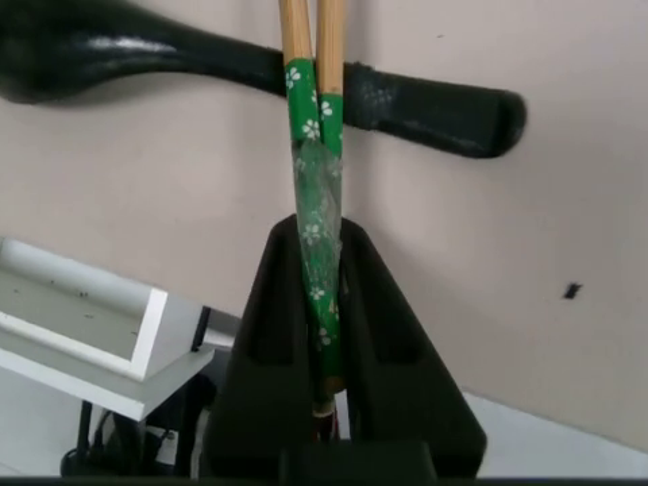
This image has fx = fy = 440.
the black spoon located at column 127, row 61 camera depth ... 113 mm
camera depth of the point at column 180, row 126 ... 126 mm
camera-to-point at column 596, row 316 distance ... 113 mm
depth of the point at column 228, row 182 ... 125 mm
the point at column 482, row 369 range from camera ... 115 mm
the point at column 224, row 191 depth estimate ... 125 mm
